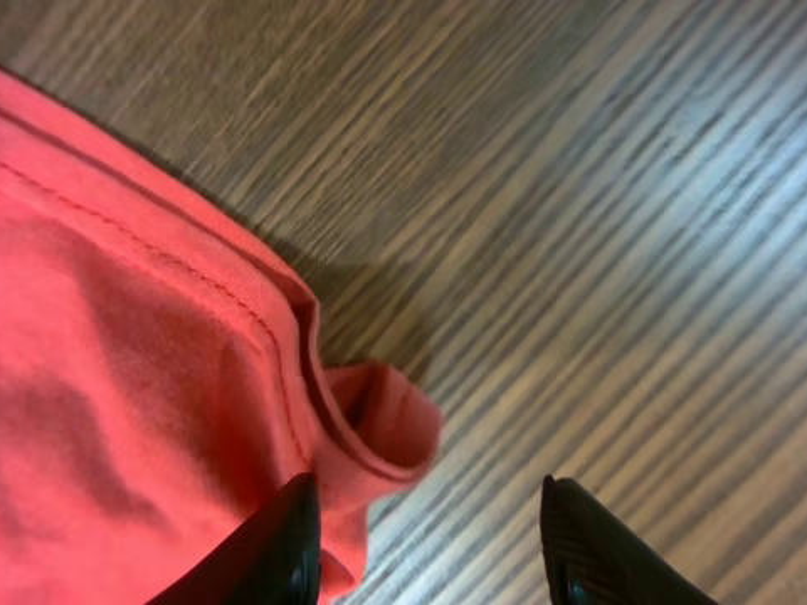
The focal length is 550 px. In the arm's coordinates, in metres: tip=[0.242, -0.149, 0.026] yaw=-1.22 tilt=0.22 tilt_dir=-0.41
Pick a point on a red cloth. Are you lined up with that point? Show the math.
Red cloth: pixel (130, 400)
Where the gripper would land: (420, 408)
Error right in the picture ≈ -0.064 m
Error up in the picture ≈ 0.005 m
Picture right, in the arm's axes = (cos(yaw), sin(yaw)) = (cos(-1.22), sin(-1.22)) = (0.344, -0.939)
Picture up, in the arm's axes = (-sin(yaw), cos(yaw)) = (0.939, 0.344)
Move = error right × picture right + error up × picture up = -0.064 × (0.344, -0.939) + 0.005 × (0.939, 0.344) = (-0.017, 0.062) m
Target = tip + move = (0.242, -0.149) + (-0.017, 0.062) = (0.225, -0.087) m
Length of the move = √((-0.017)² + 0.062²) = 0.064 m
Lined up (within 0.02 m)? 0.064 ≥ 0.02, so no
